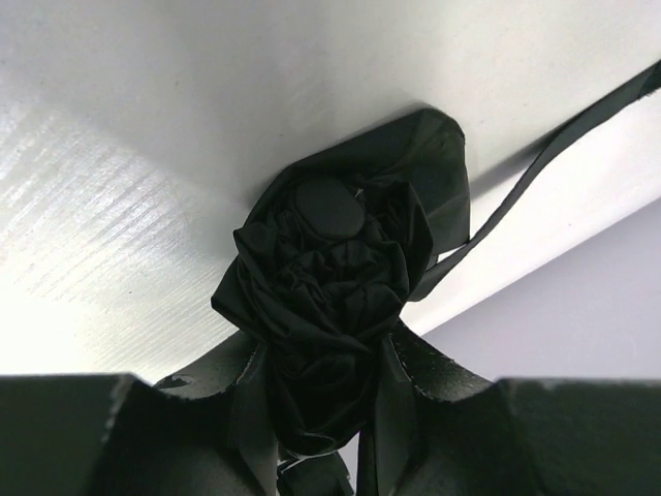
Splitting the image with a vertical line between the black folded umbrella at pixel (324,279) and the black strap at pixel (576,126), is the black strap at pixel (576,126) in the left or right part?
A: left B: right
B
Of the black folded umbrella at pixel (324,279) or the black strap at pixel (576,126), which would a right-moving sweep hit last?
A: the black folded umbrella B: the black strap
B
